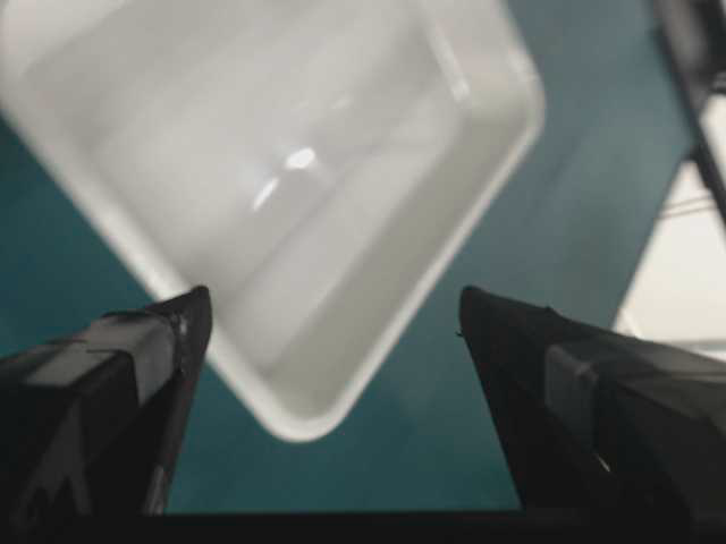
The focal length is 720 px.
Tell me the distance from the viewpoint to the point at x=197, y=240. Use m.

0.319 m

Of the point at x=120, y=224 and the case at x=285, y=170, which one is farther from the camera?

The case at x=285, y=170

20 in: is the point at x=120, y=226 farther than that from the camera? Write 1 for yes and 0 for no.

0

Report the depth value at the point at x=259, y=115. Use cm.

34.3 cm

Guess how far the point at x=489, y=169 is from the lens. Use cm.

42.1 cm

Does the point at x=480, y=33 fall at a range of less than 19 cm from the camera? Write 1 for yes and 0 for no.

0

